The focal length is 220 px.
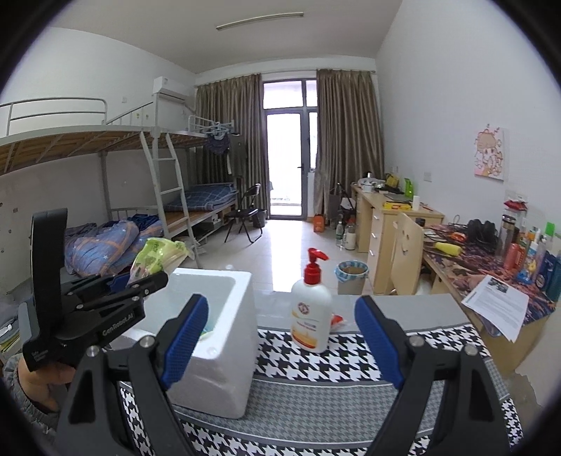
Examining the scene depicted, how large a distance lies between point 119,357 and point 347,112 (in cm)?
380.9

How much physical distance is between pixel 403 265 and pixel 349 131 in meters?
2.92

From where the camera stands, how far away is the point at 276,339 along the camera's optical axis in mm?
396

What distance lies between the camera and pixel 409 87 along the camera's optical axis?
5.370 feet

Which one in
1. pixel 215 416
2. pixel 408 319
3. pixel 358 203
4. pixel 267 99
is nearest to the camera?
pixel 215 416

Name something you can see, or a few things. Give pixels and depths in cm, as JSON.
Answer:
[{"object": "black-and-white houndstooth cloth", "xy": [316, 396], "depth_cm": 26.6}, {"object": "red dispenser", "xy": [311, 316], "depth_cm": 32.6}]

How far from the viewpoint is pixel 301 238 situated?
3015 millimetres

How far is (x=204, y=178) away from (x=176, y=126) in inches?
46.08

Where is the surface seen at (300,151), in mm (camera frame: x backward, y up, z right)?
(-3551, 1532, 346)

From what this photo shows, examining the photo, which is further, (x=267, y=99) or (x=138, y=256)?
(x=267, y=99)

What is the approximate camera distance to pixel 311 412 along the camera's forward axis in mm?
239

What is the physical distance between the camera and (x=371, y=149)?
122.09 inches

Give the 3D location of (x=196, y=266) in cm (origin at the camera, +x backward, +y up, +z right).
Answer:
(-223.5, -30.4, -93.4)

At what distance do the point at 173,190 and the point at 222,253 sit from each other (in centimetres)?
106.0

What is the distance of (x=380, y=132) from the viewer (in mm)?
2970

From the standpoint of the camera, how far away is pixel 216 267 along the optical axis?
2.23m

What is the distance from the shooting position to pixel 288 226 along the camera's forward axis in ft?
11.61

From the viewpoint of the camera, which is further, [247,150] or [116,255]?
[247,150]
